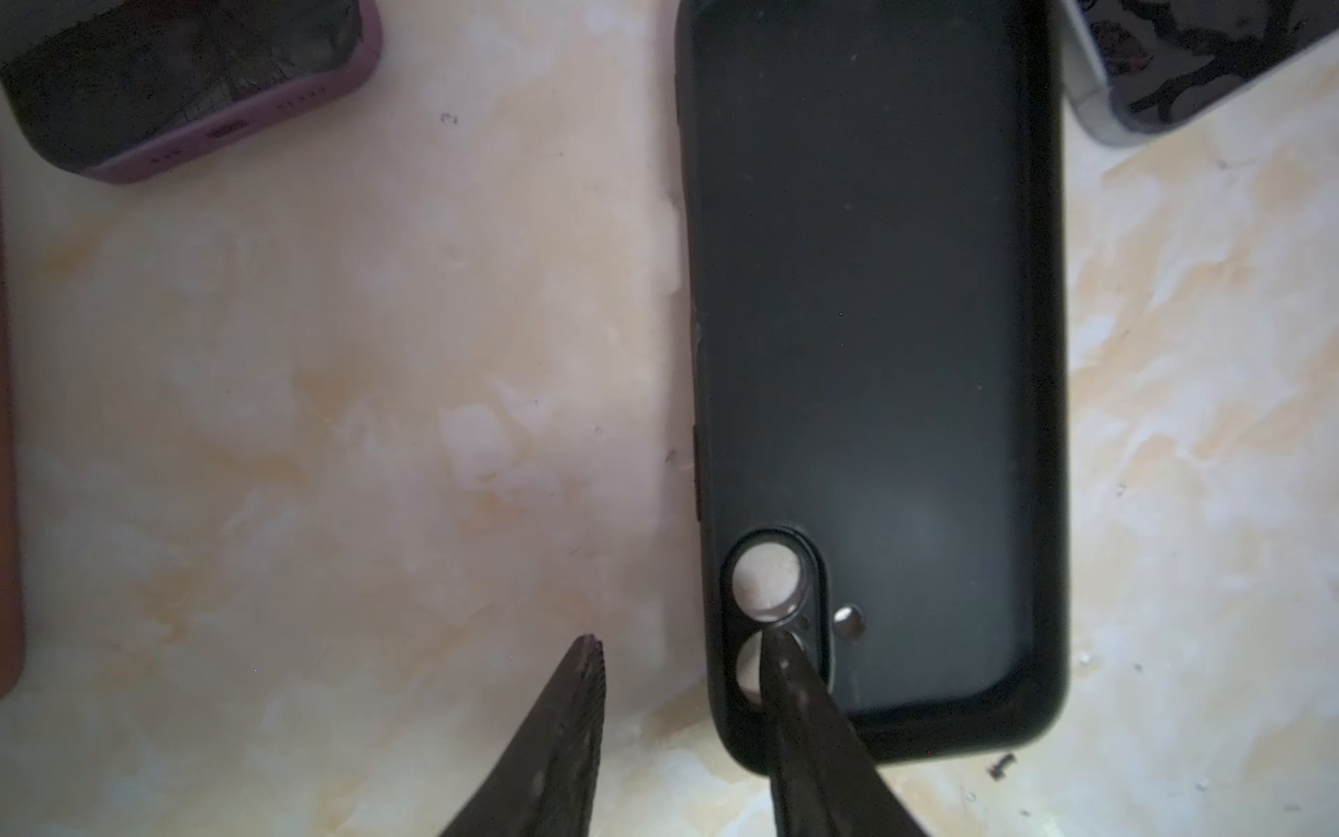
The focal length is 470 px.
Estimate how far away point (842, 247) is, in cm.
9.9
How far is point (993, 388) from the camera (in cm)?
10.1
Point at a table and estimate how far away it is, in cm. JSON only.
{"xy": [363, 363], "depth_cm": 9.9}
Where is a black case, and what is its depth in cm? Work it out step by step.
Location: (877, 326)
Opposite edges: (694, 420), (1065, 413)
Span in the image = sqrt((1065 - 694)^2 + (420 - 413)^2) = 371 px
Actual span: about 8.0 cm
Depth = focal length * actual span / span in the image = 470 * 8.0 / 371 = 10.1 cm
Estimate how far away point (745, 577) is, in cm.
10.3
